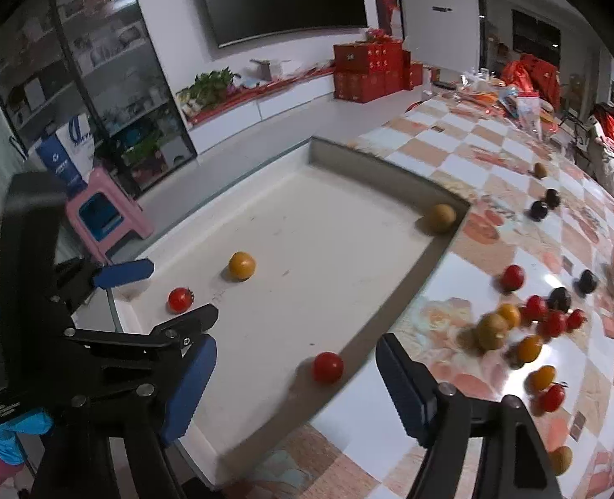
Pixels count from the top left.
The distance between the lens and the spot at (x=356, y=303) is 182 mm.
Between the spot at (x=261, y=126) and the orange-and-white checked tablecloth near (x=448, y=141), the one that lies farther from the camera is the spot at (x=261, y=126).
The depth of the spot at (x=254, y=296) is 193 mm.
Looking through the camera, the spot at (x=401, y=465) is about 106 mm away.
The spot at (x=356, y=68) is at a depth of 1748 mm.
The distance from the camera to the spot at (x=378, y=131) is 369 mm.
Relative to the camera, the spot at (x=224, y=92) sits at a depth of 1509 mm.
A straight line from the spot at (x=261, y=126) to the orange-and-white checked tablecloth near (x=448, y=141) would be 1678 mm long.
